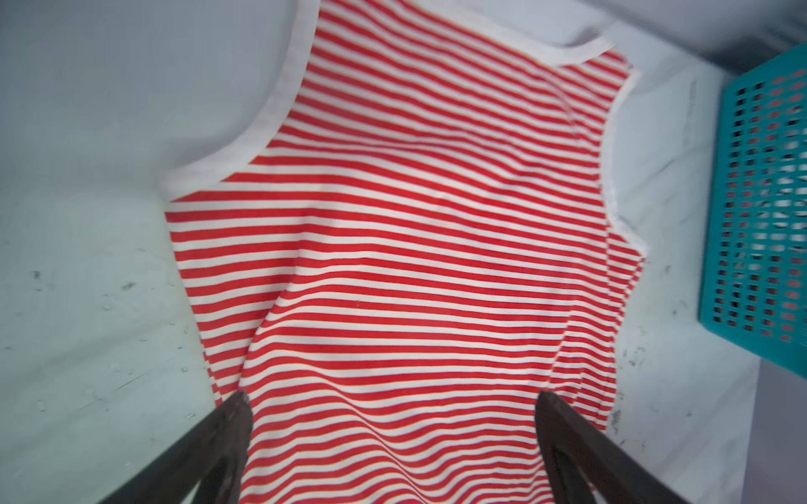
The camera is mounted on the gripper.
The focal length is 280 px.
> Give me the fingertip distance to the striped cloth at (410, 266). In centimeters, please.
Close to 11.5 cm.
